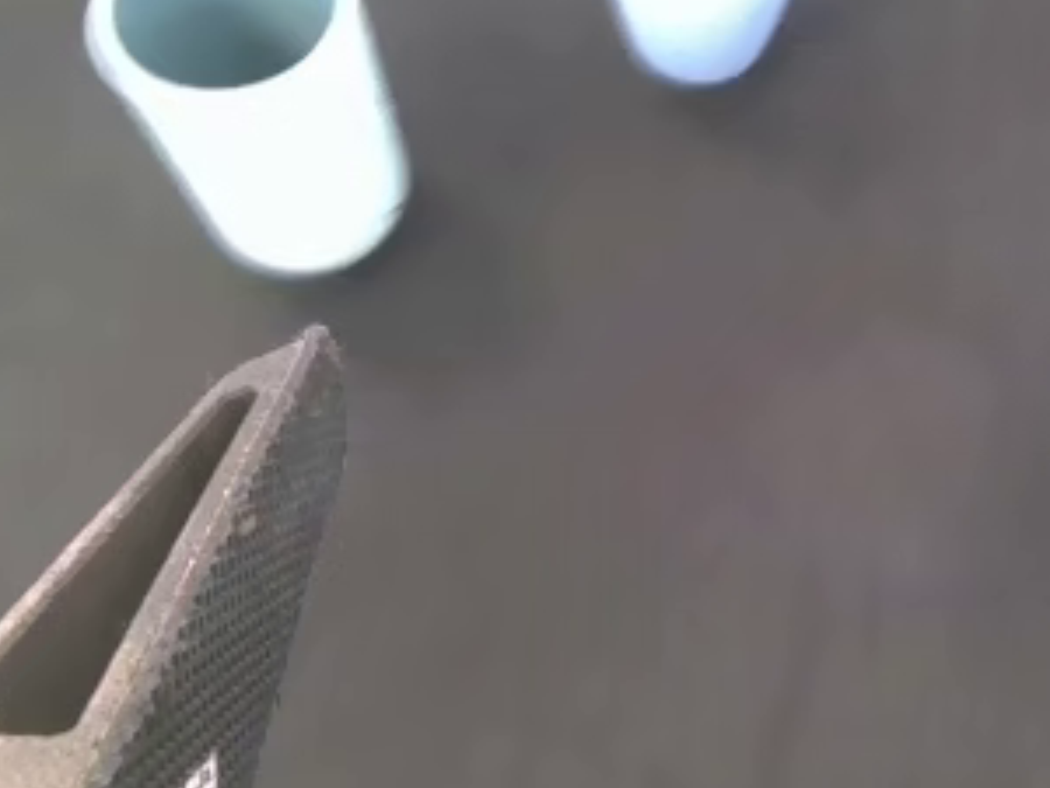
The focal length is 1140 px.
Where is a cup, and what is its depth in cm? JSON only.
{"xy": [229, 29], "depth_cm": 35.8}
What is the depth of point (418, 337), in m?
0.39
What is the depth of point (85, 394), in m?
0.38
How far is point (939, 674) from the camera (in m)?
0.35
